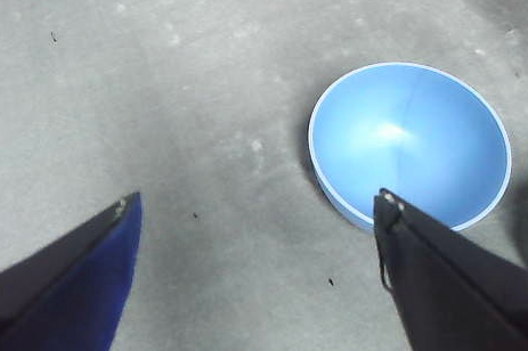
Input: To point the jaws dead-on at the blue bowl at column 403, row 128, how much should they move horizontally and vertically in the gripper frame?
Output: 13.0 cm right, 11.2 cm down
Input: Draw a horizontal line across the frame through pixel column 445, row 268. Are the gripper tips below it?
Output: no
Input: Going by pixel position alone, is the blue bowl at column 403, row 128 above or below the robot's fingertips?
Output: above
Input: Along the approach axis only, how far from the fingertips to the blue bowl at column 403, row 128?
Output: 31.3 cm
